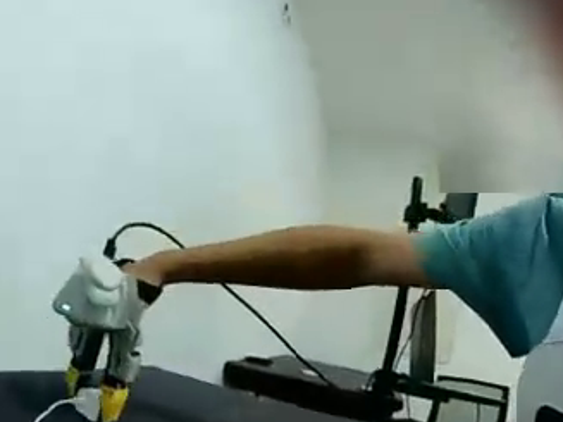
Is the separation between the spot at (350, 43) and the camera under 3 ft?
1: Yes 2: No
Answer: 2: No
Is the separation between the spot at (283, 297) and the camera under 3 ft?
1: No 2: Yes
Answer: 1: No
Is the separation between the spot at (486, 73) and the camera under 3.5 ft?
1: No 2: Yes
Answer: 1: No
